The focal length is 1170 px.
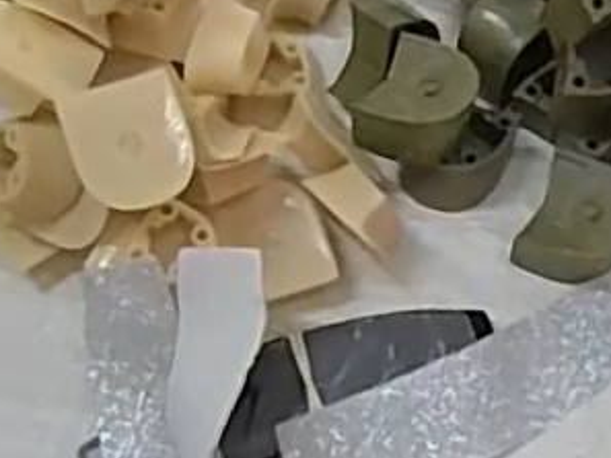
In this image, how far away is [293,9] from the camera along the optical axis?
1.666 ft

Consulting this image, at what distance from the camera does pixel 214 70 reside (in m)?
0.469

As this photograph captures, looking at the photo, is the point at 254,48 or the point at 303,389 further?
the point at 254,48

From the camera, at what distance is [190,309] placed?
0.424 metres

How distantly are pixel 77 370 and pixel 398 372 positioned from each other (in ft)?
0.404

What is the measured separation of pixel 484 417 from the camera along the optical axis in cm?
43.1

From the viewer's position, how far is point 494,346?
17.42 inches

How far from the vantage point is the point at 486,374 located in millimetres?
437

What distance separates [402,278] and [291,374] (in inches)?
2.53

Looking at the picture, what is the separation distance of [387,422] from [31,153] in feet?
0.539

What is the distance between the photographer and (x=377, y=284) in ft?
1.531

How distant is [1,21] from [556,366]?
0.803ft

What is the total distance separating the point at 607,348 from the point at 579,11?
0.423ft

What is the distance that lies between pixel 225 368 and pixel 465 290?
0.111 m

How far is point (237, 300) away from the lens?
1.344 ft

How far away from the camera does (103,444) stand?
42.9cm

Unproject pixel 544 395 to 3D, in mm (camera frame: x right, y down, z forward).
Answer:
(89, 62, 436)

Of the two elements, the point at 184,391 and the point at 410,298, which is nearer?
the point at 184,391

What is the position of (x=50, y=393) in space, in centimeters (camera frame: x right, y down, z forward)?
(-9.7, 6.2, 45.0)

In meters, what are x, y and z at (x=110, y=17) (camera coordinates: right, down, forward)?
(-0.077, -0.083, 0.462)
